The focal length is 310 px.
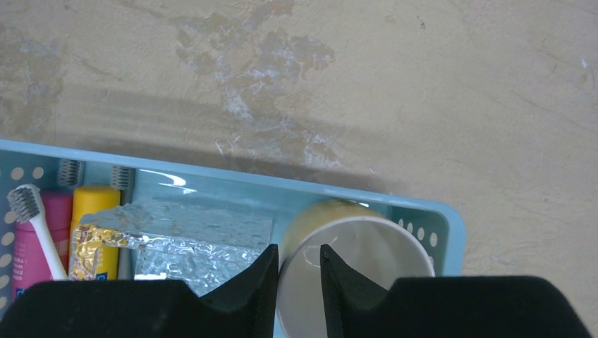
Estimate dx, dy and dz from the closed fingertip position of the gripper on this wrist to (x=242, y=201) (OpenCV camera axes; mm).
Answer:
(-47, -13, 99)

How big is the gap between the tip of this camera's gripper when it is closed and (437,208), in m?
0.084

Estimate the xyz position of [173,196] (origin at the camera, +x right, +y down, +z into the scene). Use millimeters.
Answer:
(-104, 19, 242)

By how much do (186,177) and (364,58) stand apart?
0.174 m

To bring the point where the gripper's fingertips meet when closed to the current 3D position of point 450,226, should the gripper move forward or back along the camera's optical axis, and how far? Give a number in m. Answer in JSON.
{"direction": "forward", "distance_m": 0.027}

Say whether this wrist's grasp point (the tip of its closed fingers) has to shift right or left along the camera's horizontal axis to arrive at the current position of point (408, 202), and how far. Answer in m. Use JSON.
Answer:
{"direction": "right", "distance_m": 0.061}

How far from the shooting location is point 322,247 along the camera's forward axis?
0.136 metres

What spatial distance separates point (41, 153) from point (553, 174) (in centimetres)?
37.0

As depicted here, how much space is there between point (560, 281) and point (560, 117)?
144 mm

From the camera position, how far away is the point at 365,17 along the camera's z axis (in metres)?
0.252

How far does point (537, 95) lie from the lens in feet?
0.858

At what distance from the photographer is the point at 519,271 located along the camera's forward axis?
26.4 centimetres

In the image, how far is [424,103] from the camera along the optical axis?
256 mm

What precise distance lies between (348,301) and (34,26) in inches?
12.32

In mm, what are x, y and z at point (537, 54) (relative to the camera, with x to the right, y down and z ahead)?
(201, -102, 261)

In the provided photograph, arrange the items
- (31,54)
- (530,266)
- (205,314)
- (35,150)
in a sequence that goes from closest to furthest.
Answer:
1. (205,314)
2. (35,150)
3. (31,54)
4. (530,266)

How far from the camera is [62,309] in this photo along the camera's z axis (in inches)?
1.28

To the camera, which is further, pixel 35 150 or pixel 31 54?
pixel 31 54

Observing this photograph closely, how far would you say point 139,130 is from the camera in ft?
0.799

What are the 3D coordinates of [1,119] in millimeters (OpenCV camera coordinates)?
(-238, -42, 237)

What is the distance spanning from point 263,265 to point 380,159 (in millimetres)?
173

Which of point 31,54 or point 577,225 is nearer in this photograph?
point 31,54

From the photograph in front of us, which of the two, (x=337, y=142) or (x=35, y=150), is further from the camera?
(x=337, y=142)

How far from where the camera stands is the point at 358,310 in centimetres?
5.6

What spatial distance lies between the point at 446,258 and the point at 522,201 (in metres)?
0.140

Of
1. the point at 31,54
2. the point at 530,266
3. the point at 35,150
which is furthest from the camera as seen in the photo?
the point at 530,266

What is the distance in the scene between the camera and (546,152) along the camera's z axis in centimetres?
26.3
